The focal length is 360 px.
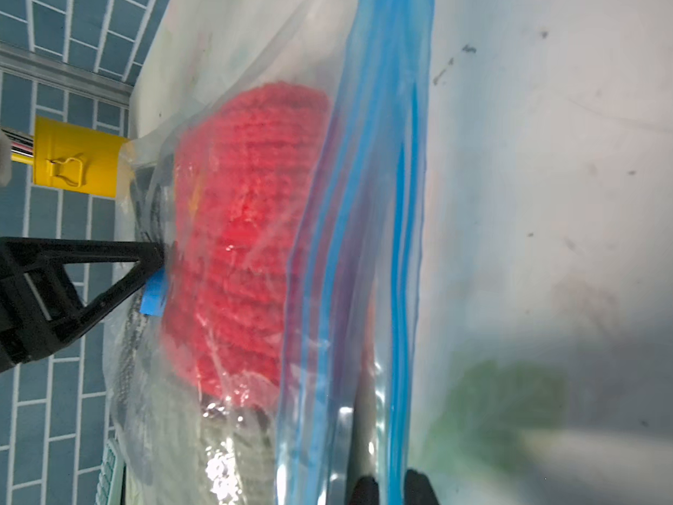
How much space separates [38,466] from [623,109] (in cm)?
88.1

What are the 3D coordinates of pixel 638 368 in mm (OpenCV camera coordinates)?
(65, 23, 70)

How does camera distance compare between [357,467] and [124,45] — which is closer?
[357,467]

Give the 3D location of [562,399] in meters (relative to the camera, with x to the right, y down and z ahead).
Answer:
(0.056, 0.034, 0.081)

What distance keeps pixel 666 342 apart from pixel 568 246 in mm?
27

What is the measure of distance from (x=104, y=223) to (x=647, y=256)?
82.9cm

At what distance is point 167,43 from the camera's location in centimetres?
47.6

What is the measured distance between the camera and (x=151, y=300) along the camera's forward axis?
257 millimetres

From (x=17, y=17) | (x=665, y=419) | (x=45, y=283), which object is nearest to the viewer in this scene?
(x=665, y=419)

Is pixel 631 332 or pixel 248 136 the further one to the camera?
pixel 248 136

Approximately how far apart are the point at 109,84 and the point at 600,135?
2.803 feet

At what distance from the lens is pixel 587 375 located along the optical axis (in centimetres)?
7.7

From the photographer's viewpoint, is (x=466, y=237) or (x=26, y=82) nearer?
(x=466, y=237)

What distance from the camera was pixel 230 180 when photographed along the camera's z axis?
0.505ft

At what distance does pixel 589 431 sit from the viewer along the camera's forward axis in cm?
7.6

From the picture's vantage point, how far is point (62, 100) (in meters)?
0.726

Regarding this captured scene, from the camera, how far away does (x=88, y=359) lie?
2.308 feet

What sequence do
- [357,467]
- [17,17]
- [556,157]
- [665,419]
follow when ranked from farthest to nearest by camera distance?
[17,17] → [357,467] → [556,157] → [665,419]

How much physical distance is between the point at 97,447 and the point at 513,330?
833mm

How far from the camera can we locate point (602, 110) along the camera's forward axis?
3.12 inches

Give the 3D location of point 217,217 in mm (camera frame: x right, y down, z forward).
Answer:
(-48, -13, 161)

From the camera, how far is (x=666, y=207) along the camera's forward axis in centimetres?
6.8

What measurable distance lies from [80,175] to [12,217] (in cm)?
20.0
